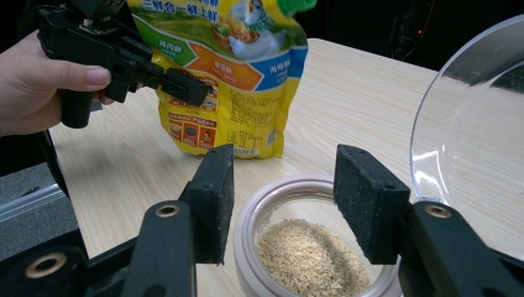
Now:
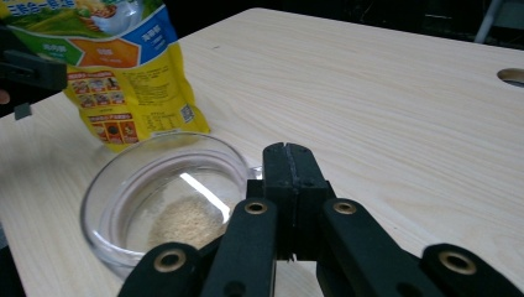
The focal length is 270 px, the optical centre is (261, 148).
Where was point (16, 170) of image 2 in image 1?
[88, 160]
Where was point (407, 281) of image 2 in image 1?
on the gripper
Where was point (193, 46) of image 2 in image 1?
hidden
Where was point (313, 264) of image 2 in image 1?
out of view
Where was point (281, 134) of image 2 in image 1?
hidden
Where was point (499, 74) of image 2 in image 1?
out of view
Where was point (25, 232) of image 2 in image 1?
[97, 224]
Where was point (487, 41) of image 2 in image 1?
out of view
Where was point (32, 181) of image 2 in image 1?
[103, 174]
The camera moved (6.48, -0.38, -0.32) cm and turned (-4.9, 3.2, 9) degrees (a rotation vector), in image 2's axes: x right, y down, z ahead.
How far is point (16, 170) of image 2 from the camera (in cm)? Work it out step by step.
In image 1: (88, 160)
Lens distortion: small
Without the rotation = (88, 160) rotated by (4.9, -3.2, -9) degrees = (69, 166)
Shift in x = 69 - 16 = 53 px
Pixels from centre = 69 - 261 = -192 px
Depth = (focal length * move right - pixels from centre * move ahead) / shift = (270 * 6.48 - (-192) * (-0.32)) / 53 = (1749.6 - 61.44) / 53 = 1688.16 / 53 = 31.9 cm
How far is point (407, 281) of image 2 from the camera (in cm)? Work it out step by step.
In image 1: it moves with the camera, so can't triangulate
Depth ~ 4.8 cm
